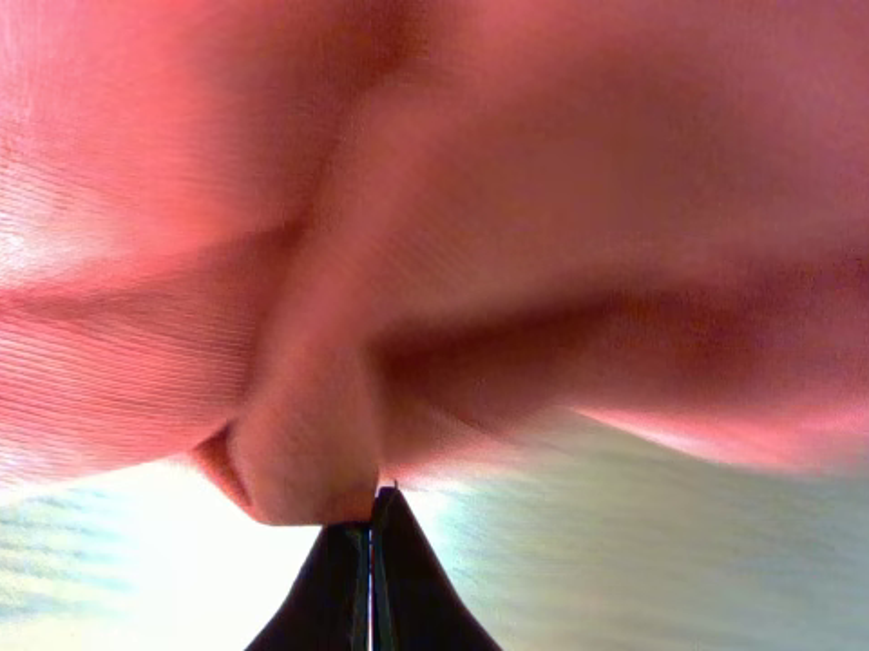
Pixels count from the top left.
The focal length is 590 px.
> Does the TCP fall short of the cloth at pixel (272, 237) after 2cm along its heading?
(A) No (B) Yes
B
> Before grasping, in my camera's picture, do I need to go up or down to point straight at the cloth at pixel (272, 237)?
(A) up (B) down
A
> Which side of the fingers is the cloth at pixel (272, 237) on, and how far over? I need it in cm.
Left 2cm
